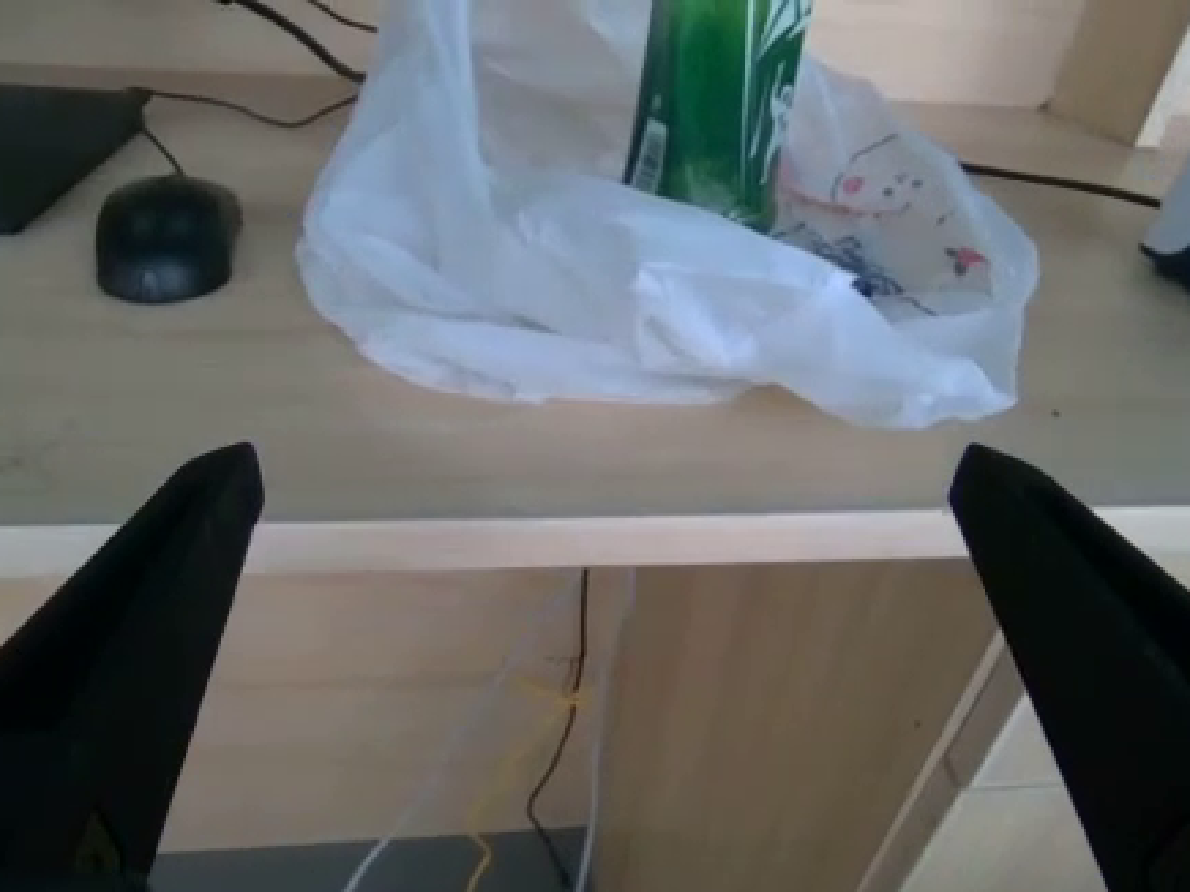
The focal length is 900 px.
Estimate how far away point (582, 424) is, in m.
0.292
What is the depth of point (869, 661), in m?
0.425
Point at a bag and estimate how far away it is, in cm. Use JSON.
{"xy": [522, 282], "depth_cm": 28.2}
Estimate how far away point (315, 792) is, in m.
1.066
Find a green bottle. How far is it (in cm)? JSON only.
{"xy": [721, 42], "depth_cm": 32.5}
